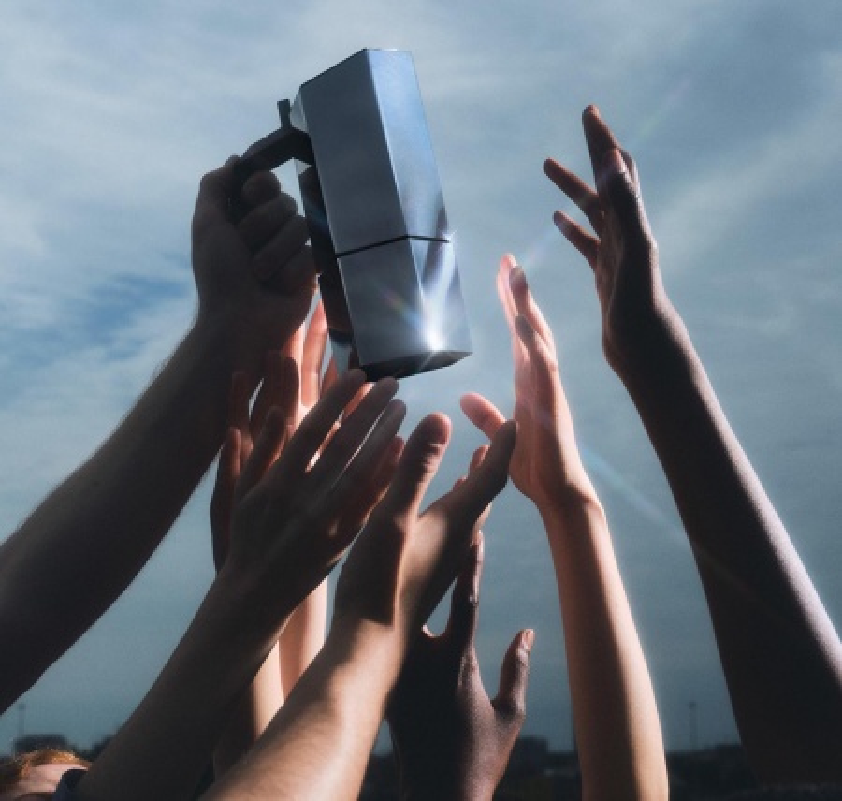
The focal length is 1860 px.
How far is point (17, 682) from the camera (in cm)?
125.6
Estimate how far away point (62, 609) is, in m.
1.267
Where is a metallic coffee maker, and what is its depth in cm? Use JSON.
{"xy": [373, 216], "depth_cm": 122.5}
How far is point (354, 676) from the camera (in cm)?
101.5
